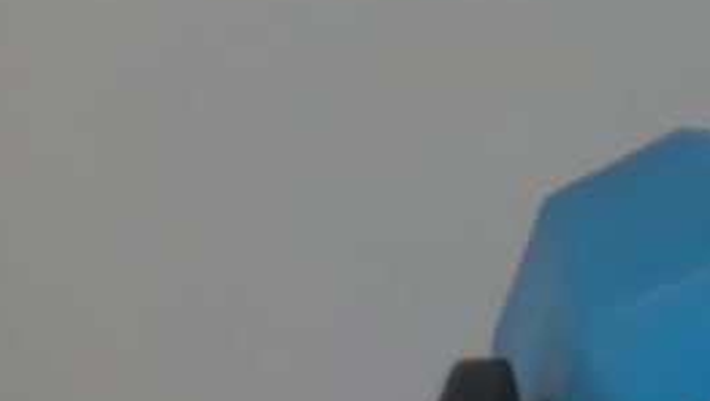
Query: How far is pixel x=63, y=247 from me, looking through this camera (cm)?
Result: 29.3
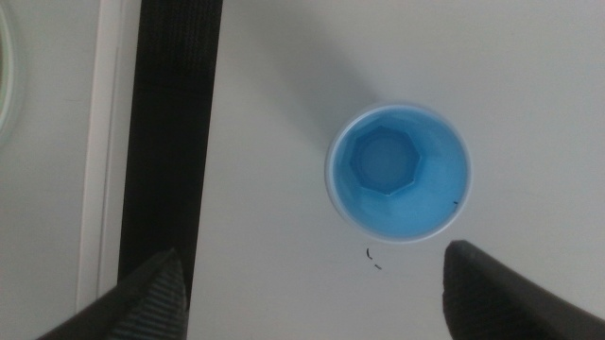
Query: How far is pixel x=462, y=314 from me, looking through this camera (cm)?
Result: 10.8
